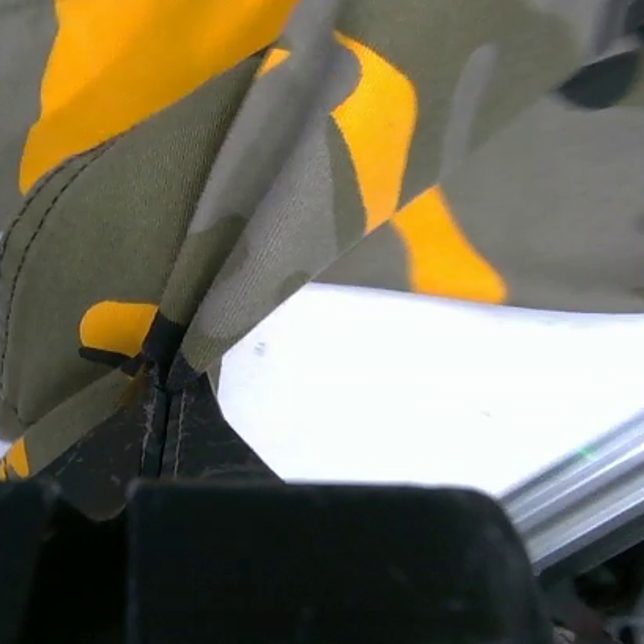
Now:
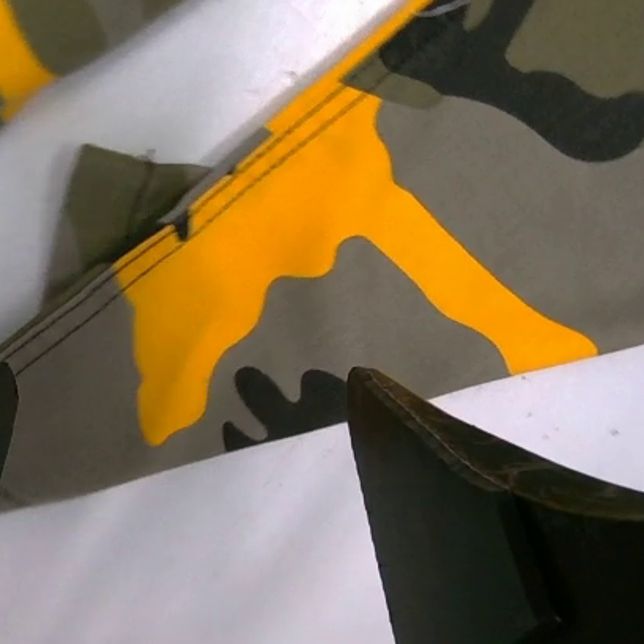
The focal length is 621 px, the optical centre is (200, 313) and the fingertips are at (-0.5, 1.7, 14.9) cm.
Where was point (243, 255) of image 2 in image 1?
[198, 27]
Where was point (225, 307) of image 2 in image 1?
[153, 72]
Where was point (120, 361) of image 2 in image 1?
[25, 83]
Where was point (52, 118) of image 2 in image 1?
out of view
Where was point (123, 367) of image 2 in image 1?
[26, 91]
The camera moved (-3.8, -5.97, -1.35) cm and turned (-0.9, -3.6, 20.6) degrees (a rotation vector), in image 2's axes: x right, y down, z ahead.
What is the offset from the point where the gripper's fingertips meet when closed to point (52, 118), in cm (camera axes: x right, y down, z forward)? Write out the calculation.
Same point in image 1: out of view, so can't triangulate
Estimated depth ~ 18.5 cm
Right of the camera = (x - centre x) * depth / focal length = (52 - 200) * 18.5 / 621 = -4.4 cm
Down from the camera = (y - centre y) * depth / focal length = (118 - 313) * 18.5 / 621 = -5.8 cm
From the fingertips = (right, down, depth) - fingertips = (-4.4, -5.8, 18.5) - (-0.5, 1.7, 14.9) = (-3.9, -7.5, 3.6) cm
Is that point where the fingertips would close? no
